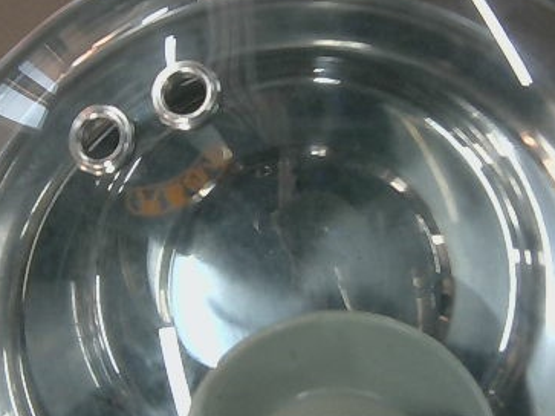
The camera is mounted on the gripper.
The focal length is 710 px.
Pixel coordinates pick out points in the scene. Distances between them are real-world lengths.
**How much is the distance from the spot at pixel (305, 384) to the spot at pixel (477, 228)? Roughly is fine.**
104 millimeters

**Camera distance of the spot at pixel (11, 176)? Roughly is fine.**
208 millimeters

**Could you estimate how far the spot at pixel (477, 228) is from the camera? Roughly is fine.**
233 millimeters

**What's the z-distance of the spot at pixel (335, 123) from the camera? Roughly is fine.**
225 millimeters

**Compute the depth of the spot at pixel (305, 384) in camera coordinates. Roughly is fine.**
155 millimeters

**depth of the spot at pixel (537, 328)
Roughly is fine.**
234 millimeters

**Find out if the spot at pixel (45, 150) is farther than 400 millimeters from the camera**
No

